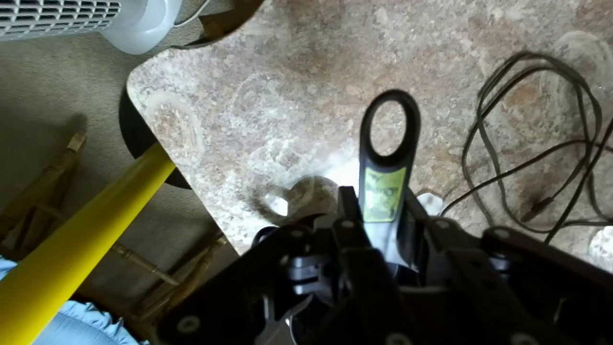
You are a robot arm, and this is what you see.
> Estimate depth: point (505, 245).
11.3 centimetres
> Point (484, 264) or the black handle @ (388, 163), which one's closer?
point (484, 264)
> Please tell me the depth of point (427, 166) as seen from the camera.
37.2 centimetres
> Find the depth of point (542, 233).
41.0 centimetres
> please estimate depth for point (440, 122)
35.1 centimetres
> How far away does point (483, 14) sit from the point where this was shot?
30.8 centimetres
> Guess how far point (418, 63) is from the lens.
32.5 centimetres
